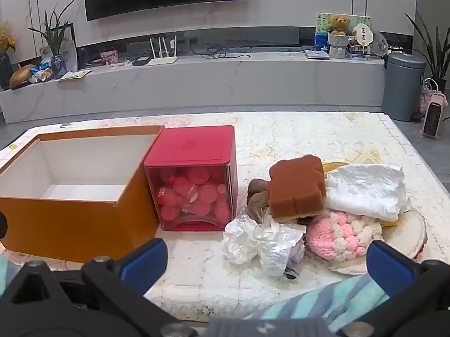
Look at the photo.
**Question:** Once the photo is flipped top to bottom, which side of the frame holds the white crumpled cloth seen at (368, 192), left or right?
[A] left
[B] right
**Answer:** [B]

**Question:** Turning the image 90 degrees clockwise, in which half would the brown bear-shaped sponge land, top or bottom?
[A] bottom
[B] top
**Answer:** [A]

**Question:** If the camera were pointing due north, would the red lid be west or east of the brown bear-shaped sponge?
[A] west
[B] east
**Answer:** [A]

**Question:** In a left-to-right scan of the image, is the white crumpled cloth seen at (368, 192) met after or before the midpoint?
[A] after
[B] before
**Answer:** [A]

